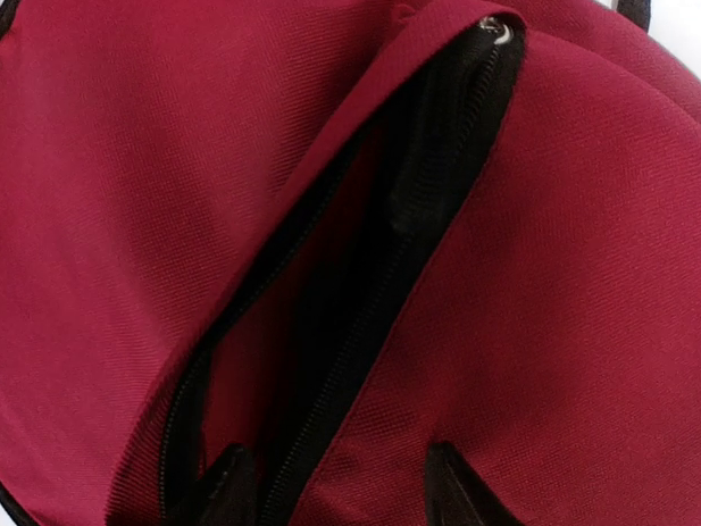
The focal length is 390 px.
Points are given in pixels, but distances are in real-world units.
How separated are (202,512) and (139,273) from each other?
3.09 inches

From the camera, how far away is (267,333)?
0.292 feet

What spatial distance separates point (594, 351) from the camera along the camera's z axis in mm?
86

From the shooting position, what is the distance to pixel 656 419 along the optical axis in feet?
0.285

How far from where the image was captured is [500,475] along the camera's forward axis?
8.9 centimetres

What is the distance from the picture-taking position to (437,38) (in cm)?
6.7

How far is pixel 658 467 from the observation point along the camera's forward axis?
0.087 meters

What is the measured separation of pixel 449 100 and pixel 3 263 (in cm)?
16.8

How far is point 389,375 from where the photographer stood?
0.088 metres

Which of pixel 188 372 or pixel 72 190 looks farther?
pixel 72 190

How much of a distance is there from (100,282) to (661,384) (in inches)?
6.99

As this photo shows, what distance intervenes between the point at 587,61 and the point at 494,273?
0.204 ft

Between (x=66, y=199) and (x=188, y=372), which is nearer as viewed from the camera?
(x=188, y=372)

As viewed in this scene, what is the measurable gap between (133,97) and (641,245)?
154mm

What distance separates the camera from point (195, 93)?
104mm

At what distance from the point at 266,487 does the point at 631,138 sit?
12.8 centimetres

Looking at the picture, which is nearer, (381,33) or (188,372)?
(188,372)

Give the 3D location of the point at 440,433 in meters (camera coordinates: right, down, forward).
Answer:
(0.022, 0.042, 0.088)

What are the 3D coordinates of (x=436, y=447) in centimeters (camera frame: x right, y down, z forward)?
(2.1, 4.4, 8.5)

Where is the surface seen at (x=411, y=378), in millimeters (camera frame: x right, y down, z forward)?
(14, 27, 88)

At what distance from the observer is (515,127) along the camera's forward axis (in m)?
0.086
